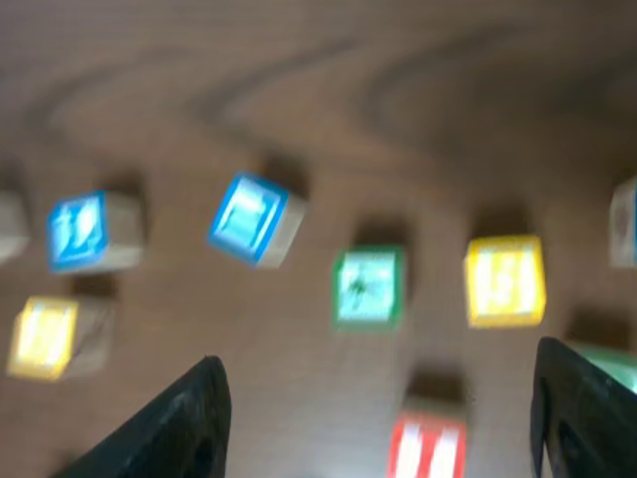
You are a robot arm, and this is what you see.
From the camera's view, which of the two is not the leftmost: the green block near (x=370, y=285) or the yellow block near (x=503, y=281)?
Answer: the yellow block
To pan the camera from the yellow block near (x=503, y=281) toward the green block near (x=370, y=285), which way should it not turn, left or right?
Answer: right
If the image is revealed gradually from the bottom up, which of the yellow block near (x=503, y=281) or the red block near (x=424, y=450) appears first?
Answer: the red block
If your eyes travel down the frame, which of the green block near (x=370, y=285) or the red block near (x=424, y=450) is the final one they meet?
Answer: the red block
